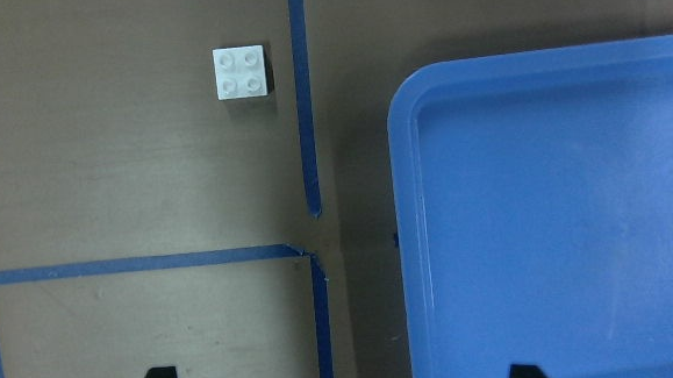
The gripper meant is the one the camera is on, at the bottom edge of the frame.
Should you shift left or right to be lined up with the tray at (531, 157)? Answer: Right.
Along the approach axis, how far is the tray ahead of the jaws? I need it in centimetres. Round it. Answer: Approx. 20 centimetres.
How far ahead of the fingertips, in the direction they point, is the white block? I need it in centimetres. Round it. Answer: Approximately 19 centimetres.
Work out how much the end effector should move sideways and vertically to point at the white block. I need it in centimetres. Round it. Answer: Slide 5 centimetres to the left and 11 centimetres up.
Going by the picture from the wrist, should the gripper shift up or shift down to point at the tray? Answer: Should be up.
